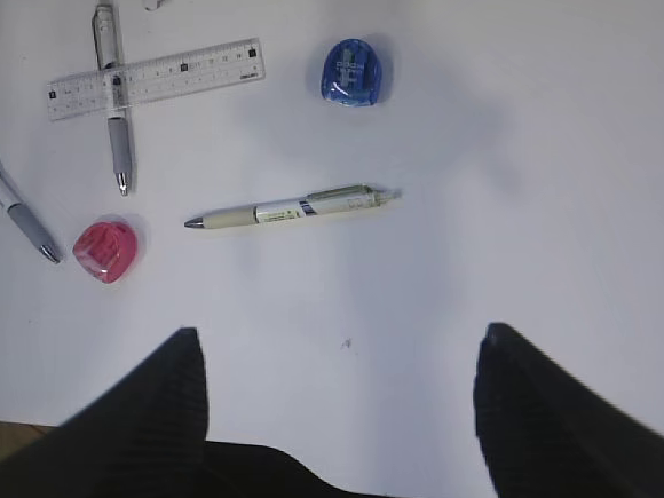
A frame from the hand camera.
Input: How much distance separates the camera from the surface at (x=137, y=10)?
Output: About 40.6cm from the camera.
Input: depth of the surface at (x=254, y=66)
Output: That's 38.4cm.
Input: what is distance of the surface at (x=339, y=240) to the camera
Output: Roughly 37.4cm from the viewpoint.
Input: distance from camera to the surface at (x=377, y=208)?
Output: 36.7cm, roughly.
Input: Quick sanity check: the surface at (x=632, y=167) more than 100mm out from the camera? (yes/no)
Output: yes
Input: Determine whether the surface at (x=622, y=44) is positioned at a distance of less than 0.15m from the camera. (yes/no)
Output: no
